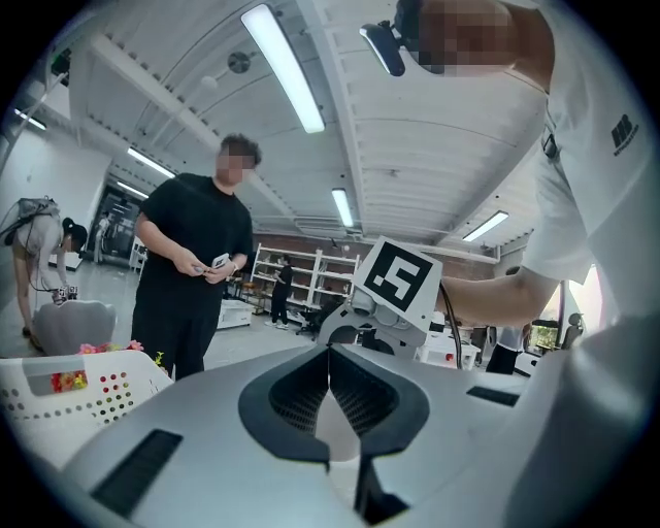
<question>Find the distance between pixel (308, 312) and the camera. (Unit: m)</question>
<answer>Approx. 3.40 m.</answer>
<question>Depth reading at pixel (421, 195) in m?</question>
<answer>Approx. 2.39 m.</answer>
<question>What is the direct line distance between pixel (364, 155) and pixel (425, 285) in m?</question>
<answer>Approx. 2.40 m.</answer>
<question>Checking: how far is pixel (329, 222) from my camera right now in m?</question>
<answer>Approx. 4.12 m.</answer>
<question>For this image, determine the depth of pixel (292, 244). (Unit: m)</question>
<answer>Approx. 4.66 m.</answer>
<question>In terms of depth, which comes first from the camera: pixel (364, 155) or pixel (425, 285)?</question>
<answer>Pixel (425, 285).</answer>
